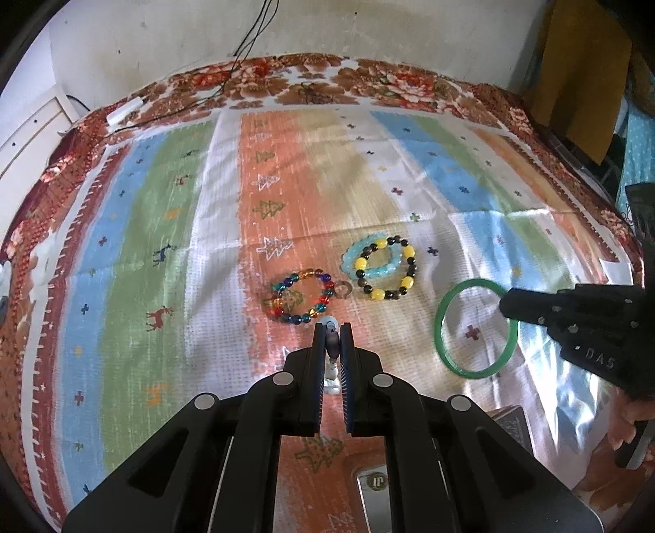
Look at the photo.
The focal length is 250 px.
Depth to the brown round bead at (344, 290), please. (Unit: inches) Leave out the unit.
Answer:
10
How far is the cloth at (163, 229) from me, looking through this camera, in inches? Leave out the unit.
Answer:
11
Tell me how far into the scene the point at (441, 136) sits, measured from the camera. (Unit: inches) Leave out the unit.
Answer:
21
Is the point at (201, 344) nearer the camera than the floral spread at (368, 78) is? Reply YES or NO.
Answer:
YES.
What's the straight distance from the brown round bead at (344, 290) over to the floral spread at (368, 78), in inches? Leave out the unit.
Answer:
31
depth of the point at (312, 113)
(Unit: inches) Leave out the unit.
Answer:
20
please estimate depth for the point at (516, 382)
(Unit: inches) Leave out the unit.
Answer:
8
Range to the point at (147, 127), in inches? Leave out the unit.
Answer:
18
